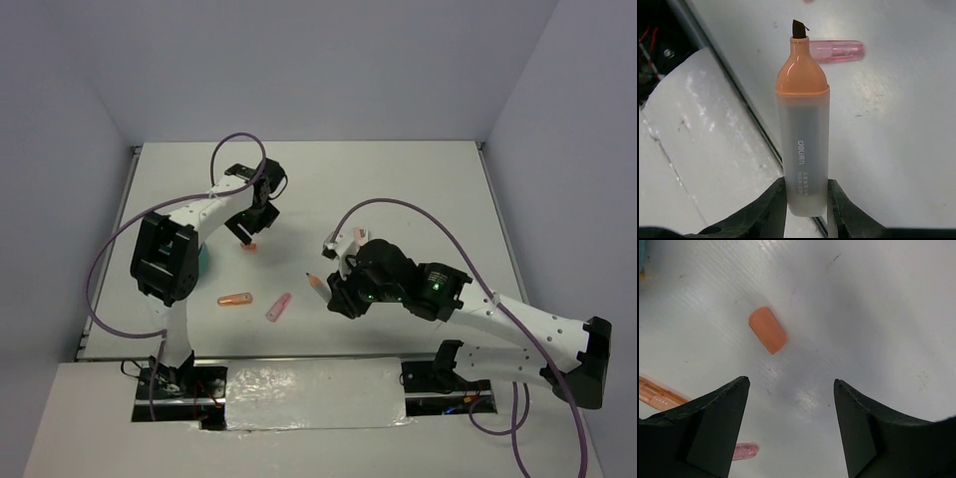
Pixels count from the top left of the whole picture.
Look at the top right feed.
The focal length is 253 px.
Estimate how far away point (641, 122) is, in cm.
38.8
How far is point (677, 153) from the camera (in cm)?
37.0
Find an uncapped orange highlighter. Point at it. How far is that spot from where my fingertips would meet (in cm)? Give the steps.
Where the fingertips would meet: pixel (806, 184), depth ≈ 14.9 cm
Uncapped orange highlighter: pixel (803, 122), depth ≈ 10.9 cm
Forward = object depth - fingertip depth = 10.9 - 14.9 = -4.0 cm
Right of the fingertips ≈ 0.0 cm
Down from the fingertips ≈ -3.2 cm
Distance = sqrt(forward^2 + right^2 + down^2) = sqrt((-4.0)^2 + 0.0^2 + (-3.2)^2) = 5.1 cm
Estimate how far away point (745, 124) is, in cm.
34.0
